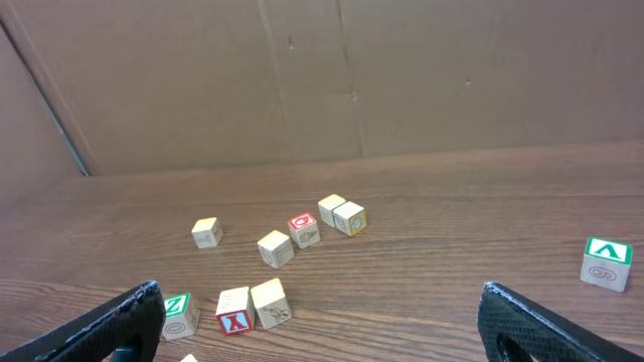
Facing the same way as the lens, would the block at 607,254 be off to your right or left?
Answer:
right
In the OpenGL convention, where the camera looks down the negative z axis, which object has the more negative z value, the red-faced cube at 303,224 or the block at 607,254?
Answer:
the red-faced cube
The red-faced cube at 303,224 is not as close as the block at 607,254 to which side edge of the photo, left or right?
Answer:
right
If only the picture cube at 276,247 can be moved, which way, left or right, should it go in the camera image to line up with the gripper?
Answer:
right
